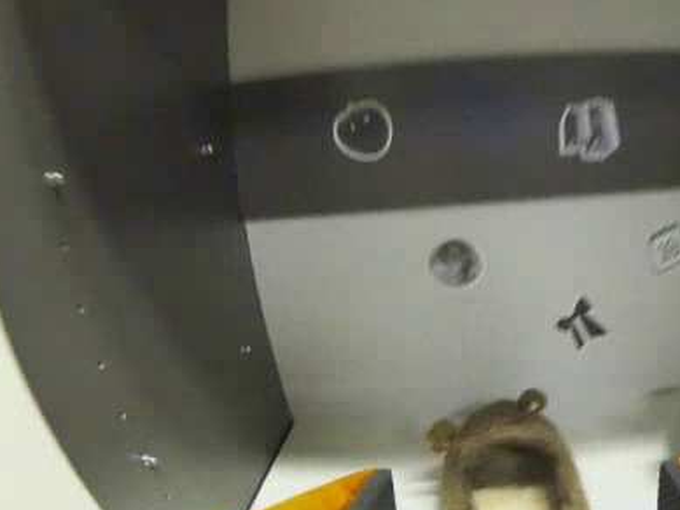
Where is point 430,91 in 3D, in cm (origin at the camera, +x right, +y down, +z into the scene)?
(6.0, -13.0, 37.3)

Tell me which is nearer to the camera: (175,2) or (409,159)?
(175,2)

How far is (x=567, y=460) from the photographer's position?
29.4 centimetres

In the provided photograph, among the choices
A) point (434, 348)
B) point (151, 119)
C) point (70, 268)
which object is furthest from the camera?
point (434, 348)

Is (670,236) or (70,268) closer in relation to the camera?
(70,268)

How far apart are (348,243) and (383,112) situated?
0.112 meters

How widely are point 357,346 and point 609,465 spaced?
22.0 cm

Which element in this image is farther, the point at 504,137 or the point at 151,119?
the point at 504,137

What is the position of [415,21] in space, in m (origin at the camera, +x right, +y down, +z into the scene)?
(0.045, -0.186, 0.361)

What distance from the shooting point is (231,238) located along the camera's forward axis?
412 millimetres

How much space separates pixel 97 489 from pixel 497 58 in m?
0.379

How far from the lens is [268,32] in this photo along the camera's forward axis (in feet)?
1.269

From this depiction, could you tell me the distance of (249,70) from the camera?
39.8 cm

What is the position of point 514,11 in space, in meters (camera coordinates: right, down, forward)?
(0.114, -0.195, 0.344)

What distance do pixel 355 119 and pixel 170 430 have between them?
0.264 m

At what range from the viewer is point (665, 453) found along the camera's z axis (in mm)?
336

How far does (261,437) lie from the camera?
0.417 meters

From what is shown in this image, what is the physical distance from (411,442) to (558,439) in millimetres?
148

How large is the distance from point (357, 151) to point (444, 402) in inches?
9.44

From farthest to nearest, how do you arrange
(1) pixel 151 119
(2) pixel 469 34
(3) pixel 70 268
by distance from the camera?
(2) pixel 469 34 > (1) pixel 151 119 > (3) pixel 70 268

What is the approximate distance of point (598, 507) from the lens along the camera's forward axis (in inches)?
11.89

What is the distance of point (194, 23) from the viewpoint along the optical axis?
347mm

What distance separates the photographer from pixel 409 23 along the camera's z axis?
363mm
